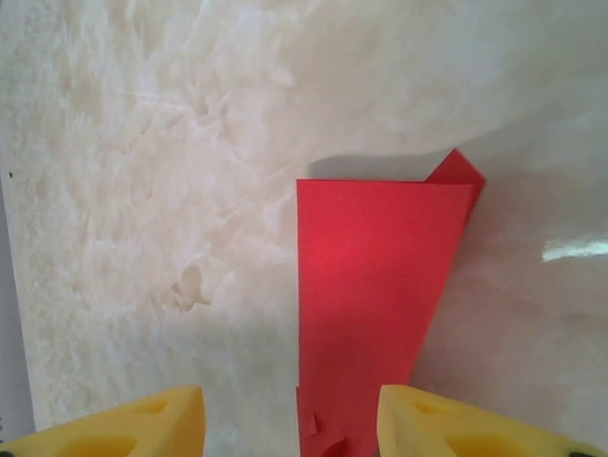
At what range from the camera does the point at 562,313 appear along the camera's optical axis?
5.12 inches

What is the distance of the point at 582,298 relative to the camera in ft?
0.41

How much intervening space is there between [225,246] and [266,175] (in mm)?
51

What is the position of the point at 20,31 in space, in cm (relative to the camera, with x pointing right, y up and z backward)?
(-33.2, 23.1, -50.9)

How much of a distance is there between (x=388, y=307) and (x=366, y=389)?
37mm

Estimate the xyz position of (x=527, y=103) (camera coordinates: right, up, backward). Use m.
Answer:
(0.066, 0.037, -0.134)

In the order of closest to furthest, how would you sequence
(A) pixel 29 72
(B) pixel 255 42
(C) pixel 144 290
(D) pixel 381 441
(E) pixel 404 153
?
(D) pixel 381 441
(E) pixel 404 153
(B) pixel 255 42
(C) pixel 144 290
(A) pixel 29 72

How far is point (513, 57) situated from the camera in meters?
0.14

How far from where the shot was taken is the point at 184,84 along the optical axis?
0.865 feet

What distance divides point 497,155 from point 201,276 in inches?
7.15

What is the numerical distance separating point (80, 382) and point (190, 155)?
314 mm

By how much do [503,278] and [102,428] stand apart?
0.12 meters

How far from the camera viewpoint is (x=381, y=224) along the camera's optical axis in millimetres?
165

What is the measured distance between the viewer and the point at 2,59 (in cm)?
58.0

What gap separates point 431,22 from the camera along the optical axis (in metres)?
0.15

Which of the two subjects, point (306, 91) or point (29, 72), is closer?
point (306, 91)

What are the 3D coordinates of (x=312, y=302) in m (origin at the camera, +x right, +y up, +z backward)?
(0.004, -0.033, -0.195)

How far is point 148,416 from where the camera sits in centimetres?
7.4

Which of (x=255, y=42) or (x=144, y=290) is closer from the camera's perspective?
(x=255, y=42)

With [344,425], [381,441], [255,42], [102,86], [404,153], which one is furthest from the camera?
[102,86]

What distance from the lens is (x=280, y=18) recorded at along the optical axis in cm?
20.4

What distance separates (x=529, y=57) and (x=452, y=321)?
8.7 cm

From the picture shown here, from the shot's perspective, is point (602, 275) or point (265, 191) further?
point (265, 191)
